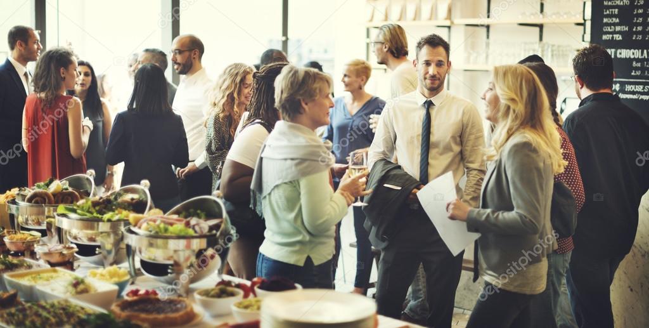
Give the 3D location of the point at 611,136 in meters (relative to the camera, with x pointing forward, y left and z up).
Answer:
(3.33, -1.36, 0.13)

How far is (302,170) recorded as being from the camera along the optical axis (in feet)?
7.68

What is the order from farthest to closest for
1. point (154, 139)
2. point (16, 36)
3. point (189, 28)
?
point (189, 28)
point (16, 36)
point (154, 139)

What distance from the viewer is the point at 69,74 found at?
4.07 meters

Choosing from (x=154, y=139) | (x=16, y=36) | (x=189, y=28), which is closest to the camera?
(x=154, y=139)

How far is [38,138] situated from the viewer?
13.6 ft

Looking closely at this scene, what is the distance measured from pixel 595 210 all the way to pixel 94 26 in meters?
5.54

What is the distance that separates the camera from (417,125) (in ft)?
10.5

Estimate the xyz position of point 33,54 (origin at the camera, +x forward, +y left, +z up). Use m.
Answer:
(4.69, 1.95, 0.73)

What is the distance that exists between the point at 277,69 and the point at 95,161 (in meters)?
2.46

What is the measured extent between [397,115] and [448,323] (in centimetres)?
98

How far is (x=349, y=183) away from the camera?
8.13 ft

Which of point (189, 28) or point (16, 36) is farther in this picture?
point (189, 28)

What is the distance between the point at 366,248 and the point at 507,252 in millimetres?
2013

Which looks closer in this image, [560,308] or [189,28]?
[560,308]

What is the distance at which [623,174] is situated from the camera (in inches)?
133

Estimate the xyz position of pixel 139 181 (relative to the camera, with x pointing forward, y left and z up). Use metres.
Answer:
(3.91, 1.03, -0.10)

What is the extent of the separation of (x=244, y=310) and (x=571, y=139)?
2142 millimetres

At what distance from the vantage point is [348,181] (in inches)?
97.6

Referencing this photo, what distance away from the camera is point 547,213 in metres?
2.52

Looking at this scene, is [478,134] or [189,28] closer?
[478,134]

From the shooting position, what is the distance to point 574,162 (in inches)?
117

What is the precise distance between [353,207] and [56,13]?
10.5 ft
